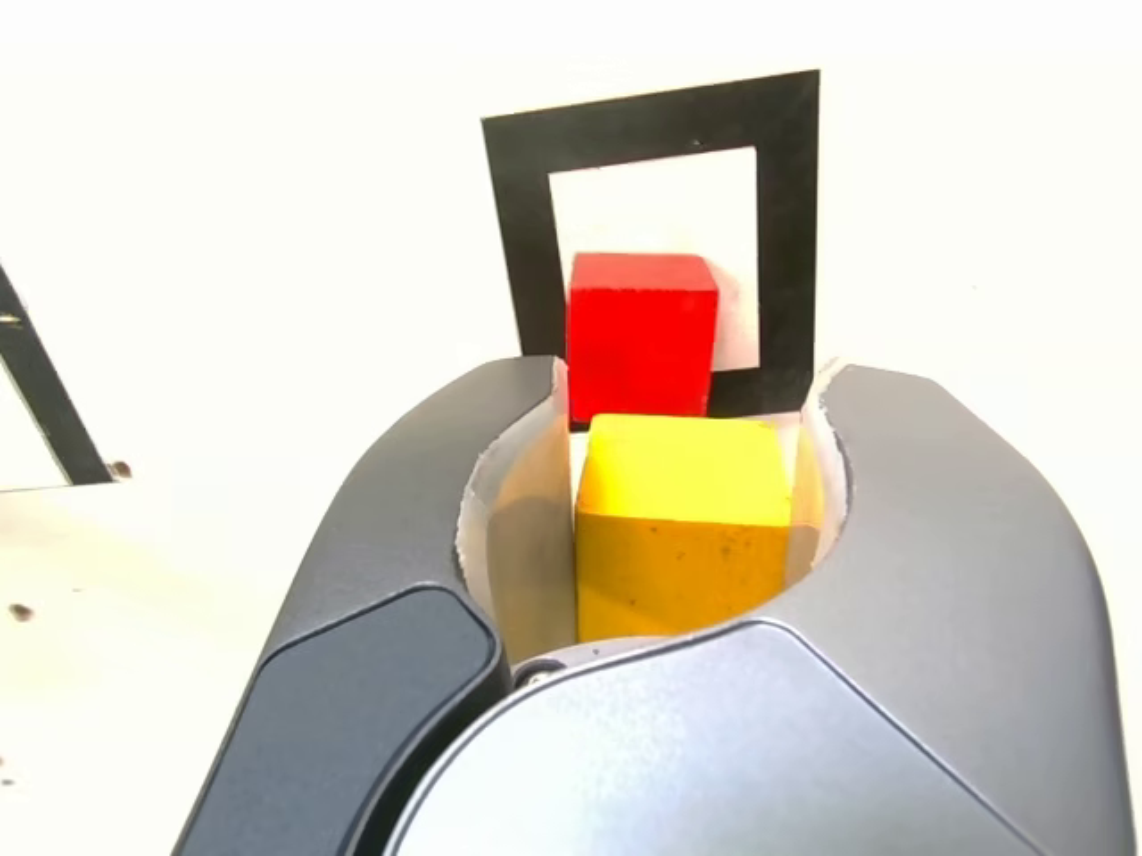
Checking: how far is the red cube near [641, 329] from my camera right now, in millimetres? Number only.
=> 189
